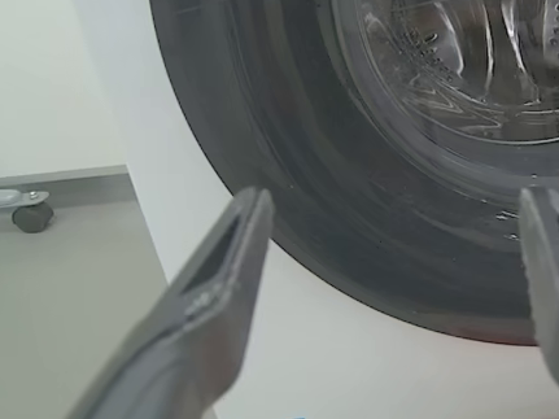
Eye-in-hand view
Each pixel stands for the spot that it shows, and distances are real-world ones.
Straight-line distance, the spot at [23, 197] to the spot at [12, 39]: 31.3 cm.
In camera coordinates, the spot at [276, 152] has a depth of 40.2 cm.
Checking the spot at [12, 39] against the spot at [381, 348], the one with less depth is the spot at [381, 348].
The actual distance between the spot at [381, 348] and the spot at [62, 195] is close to 102.4 cm.
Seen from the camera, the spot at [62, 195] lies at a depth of 138.0 cm.
